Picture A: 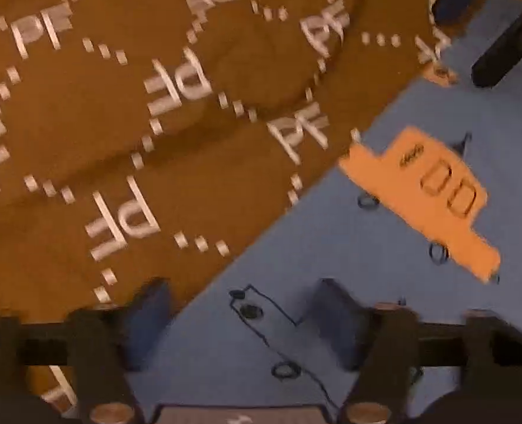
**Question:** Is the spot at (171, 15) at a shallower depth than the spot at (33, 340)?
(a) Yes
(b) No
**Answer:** (b)

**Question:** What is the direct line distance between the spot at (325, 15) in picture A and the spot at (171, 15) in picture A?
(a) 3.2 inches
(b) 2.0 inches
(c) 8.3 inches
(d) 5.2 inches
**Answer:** (a)

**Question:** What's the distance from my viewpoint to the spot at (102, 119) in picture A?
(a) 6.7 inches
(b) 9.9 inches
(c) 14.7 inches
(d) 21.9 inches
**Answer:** (a)

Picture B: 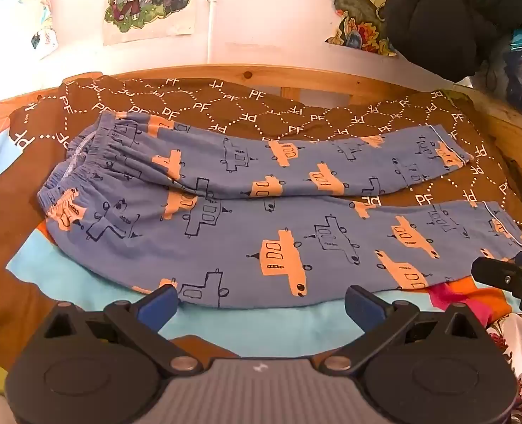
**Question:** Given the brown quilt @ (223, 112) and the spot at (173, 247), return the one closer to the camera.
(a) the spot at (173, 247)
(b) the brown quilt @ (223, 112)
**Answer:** (a)

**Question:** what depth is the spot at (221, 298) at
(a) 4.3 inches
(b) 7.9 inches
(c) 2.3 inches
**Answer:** (b)

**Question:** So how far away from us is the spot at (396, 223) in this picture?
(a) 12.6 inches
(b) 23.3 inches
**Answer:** (a)

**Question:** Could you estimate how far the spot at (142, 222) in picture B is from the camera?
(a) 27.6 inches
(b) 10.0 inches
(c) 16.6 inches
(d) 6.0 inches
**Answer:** (b)

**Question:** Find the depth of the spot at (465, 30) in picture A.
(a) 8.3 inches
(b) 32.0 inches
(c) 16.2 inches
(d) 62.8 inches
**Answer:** (a)

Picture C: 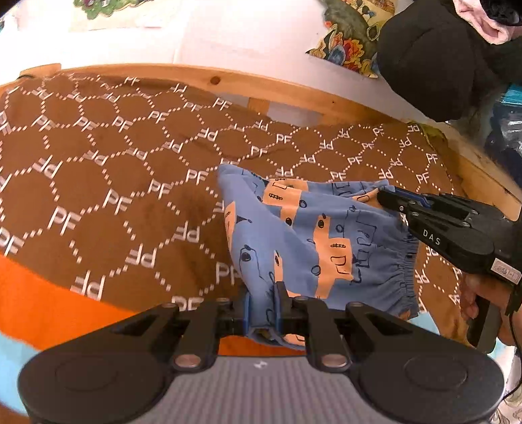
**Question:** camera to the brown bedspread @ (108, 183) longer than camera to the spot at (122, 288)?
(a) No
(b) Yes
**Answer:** (b)

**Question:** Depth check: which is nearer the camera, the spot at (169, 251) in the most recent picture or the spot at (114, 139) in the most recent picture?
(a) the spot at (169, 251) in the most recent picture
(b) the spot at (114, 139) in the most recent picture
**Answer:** (a)

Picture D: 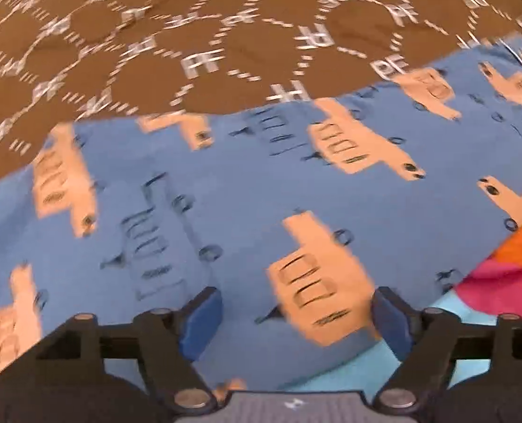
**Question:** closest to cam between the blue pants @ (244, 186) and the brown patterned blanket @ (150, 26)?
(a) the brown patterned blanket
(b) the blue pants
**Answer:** (b)

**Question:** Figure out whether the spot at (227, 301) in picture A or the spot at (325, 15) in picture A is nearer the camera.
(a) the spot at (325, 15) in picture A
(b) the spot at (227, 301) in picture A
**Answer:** (b)

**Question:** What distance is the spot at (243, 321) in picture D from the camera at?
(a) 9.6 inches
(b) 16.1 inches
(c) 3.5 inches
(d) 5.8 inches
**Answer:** (d)

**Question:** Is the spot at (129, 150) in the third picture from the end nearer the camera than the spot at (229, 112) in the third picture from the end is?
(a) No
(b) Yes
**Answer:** (b)

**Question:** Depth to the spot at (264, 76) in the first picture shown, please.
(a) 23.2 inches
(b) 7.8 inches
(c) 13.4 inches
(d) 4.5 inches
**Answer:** (b)

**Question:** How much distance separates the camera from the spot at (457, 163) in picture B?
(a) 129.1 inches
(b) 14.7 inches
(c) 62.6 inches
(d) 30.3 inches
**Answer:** (b)

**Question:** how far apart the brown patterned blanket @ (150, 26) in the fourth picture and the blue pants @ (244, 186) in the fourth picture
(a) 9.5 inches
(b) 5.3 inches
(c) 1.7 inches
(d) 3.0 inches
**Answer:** (a)

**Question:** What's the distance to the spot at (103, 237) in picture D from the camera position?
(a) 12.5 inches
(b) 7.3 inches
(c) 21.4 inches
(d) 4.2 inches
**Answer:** (b)

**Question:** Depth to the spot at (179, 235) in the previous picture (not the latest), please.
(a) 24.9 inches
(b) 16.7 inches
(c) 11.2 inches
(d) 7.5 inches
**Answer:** (c)

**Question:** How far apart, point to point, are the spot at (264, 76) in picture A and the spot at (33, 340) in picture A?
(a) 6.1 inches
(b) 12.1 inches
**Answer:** (a)

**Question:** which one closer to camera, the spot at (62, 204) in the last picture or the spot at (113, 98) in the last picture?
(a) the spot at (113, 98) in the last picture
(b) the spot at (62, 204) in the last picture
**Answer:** (b)

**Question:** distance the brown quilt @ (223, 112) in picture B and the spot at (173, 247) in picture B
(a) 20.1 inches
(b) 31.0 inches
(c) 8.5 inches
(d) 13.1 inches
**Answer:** (d)

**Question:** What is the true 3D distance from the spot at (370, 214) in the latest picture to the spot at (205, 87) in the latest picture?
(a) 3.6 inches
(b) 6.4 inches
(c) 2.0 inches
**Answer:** (b)

